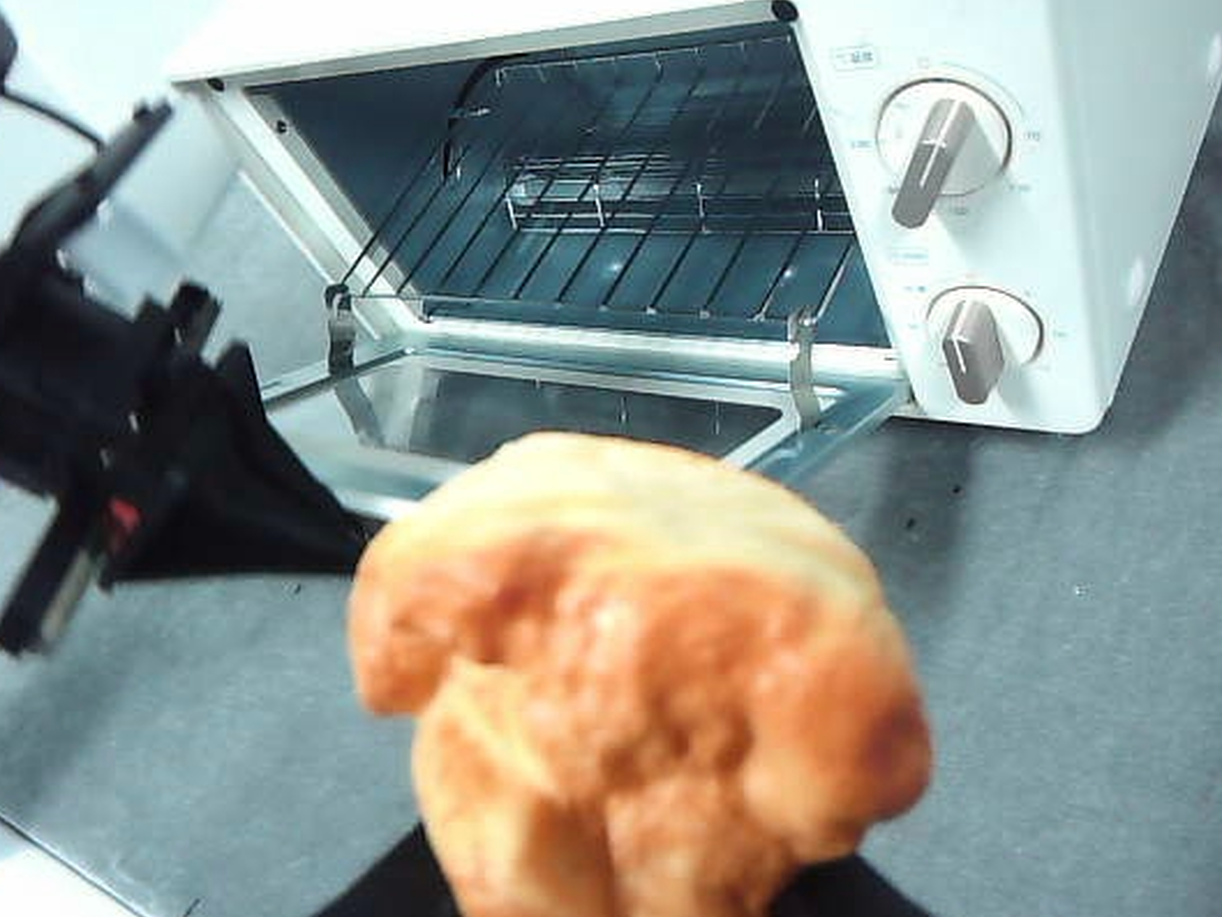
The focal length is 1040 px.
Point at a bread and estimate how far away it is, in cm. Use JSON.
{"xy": [631, 712], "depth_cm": 7.7}
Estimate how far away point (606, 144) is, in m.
0.565
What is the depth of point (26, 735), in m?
0.544
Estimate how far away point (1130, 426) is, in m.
0.385
